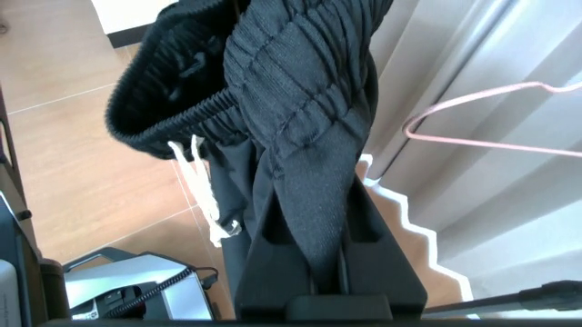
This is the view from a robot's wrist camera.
In this image, the depth of the spot at pixel (535, 28) is roughly 23.6 inches.
From the camera's viewpoint, the closer of the spot at pixel (61, 45) and the spot at pixel (506, 25) is the spot at pixel (506, 25).
In the depth comparison of the spot at pixel (424, 151) and the spot at pixel (78, 41), the closer one is the spot at pixel (424, 151).
Comparing the spot at pixel (29, 37) and the spot at pixel (199, 246), the more distant object is the spot at pixel (29, 37).
